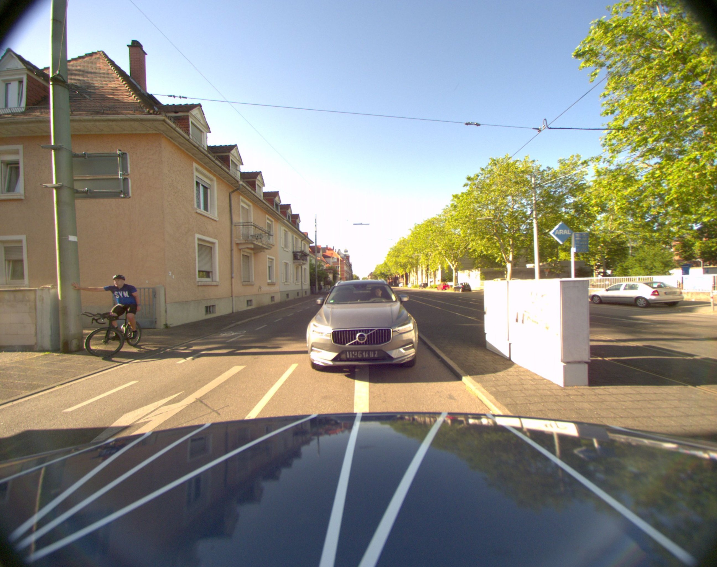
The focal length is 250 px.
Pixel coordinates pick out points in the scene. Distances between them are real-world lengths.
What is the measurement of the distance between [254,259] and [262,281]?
199 centimetres

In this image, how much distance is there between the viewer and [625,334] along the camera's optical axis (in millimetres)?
6741

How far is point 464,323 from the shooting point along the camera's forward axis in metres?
9.18

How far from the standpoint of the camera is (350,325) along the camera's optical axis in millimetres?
4173

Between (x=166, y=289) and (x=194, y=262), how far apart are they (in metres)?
1.97

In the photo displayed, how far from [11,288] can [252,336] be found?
945cm

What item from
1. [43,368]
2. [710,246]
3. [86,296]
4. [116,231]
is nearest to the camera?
[43,368]

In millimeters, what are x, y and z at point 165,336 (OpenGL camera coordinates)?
(-6675, -1704, -8628)

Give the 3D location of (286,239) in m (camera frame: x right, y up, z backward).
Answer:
(-7.25, 4.65, -25.04)

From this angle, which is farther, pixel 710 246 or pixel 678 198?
pixel 710 246

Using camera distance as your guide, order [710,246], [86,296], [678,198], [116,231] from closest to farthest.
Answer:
[86,296] → [116,231] → [678,198] → [710,246]

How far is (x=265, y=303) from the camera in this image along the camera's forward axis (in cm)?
1864

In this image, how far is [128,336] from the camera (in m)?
6.40

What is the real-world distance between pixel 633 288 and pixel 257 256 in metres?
23.3

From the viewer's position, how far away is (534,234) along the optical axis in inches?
1083

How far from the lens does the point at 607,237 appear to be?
39542mm

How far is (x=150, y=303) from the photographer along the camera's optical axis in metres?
9.25

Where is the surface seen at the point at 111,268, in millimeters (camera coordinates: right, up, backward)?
(-9095, 641, -9224)

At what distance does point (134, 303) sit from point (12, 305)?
2.24 m

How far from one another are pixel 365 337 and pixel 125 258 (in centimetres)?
1040

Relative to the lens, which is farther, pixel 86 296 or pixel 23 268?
pixel 23 268

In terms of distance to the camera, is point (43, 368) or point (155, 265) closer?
point (43, 368)

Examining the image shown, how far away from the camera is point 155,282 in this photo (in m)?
9.26
